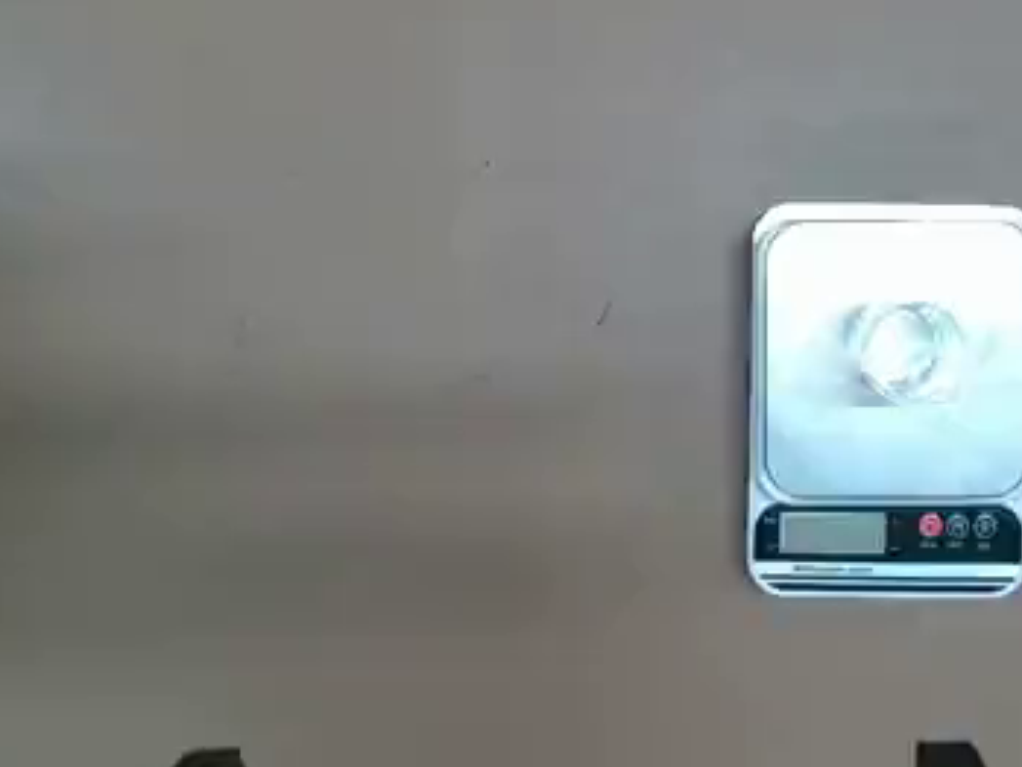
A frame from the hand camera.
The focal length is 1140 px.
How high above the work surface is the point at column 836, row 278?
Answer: 32 mm
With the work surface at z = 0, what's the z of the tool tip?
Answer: 445 mm
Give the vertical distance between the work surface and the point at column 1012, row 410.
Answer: 34 mm
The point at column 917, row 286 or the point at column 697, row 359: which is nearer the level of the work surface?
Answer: the point at column 697, row 359
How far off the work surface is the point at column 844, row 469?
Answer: 29 mm
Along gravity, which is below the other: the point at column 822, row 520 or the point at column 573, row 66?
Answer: the point at column 573, row 66
